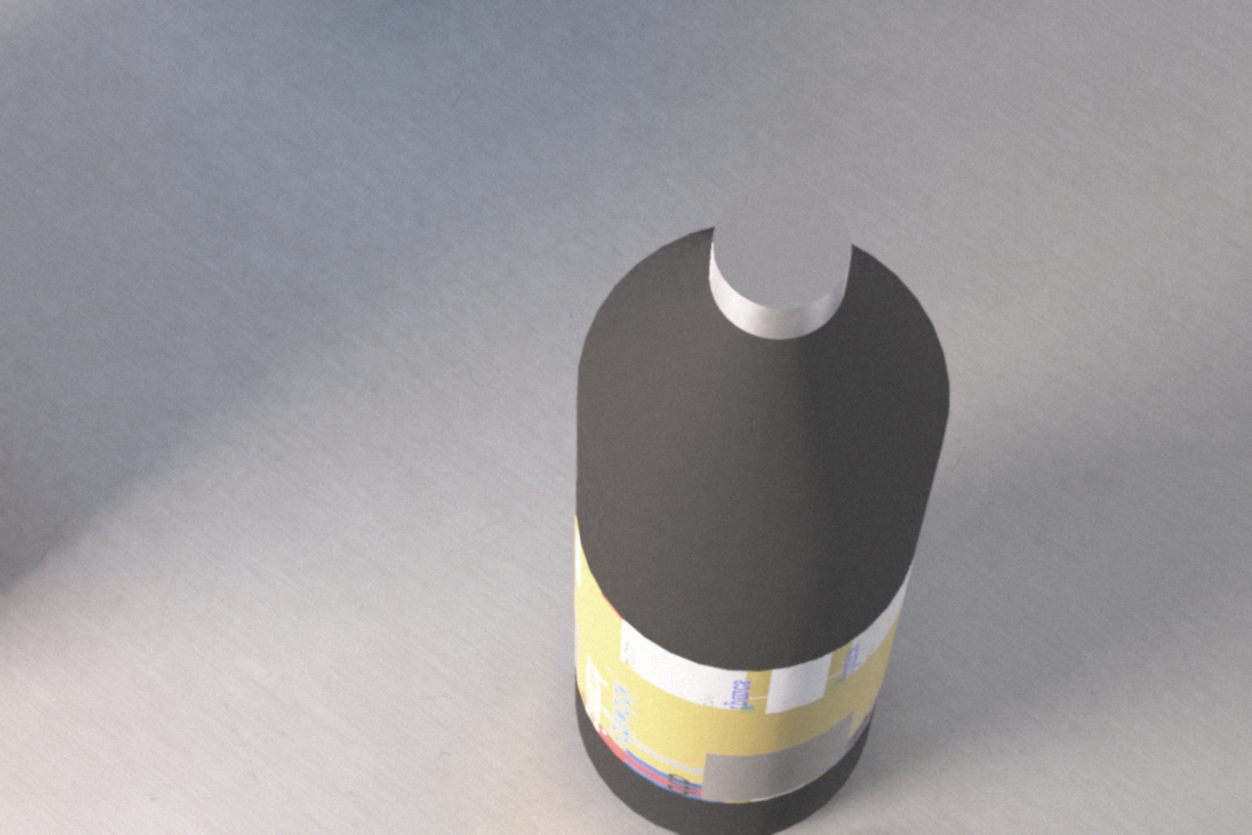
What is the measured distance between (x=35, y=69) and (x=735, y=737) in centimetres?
34.6

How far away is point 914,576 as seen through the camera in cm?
106.4

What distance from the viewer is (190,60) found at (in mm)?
1128

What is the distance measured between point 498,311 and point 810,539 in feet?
0.984

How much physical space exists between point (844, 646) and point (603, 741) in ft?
0.436

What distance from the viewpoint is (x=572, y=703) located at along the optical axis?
3.436 feet

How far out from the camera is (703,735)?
94.1 centimetres

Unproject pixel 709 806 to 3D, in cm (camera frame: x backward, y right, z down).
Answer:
(-99.9, 2.4, 11.0)

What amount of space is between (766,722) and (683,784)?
6.5 centimetres

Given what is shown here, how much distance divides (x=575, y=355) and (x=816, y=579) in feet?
0.891

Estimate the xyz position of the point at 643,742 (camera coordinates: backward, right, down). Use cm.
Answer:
(-97.0, 0.5, 8.9)

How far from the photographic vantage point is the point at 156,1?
1.136 metres

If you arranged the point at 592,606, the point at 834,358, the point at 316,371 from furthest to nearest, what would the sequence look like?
the point at 316,371 > the point at 592,606 > the point at 834,358

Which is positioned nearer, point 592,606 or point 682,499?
point 682,499

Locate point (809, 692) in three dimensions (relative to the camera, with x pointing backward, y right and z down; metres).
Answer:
(-0.914, 0.047, 0.071)

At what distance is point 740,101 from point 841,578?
319 millimetres

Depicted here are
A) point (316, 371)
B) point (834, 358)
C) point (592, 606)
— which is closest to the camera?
point (834, 358)

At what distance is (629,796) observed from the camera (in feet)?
3.362

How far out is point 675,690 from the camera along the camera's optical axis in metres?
0.915

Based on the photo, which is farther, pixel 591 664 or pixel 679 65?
pixel 679 65

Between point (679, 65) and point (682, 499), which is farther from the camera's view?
point (679, 65)

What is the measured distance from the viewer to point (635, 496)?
0.819 m

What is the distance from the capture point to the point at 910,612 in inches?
41.73
